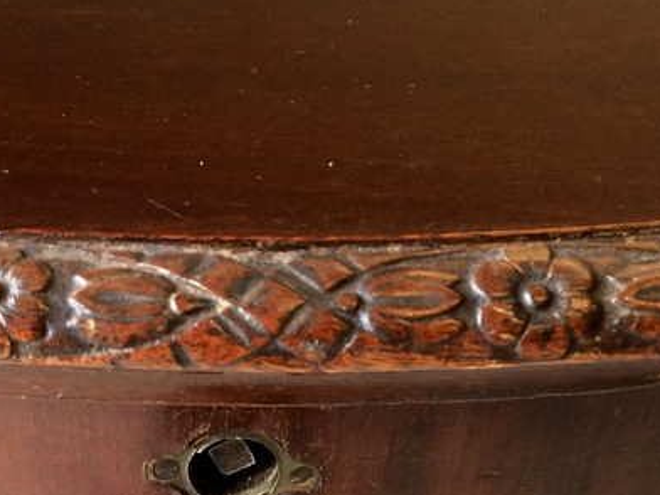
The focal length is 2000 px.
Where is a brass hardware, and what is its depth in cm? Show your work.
Pixel: (233, 473)
Edge pixels: (145, 470), (319, 477)
Size in the image = √((319 − 145)² + (477 − 470)²) = 174 px
True size ≈ 6.5 cm
Distance from the camera = focal length × true size ÷ size in the image = 2000 × 6.5 ÷ 174 = 74.7 cm
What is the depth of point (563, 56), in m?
0.79
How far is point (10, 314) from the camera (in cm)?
66.1
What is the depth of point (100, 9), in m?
0.83
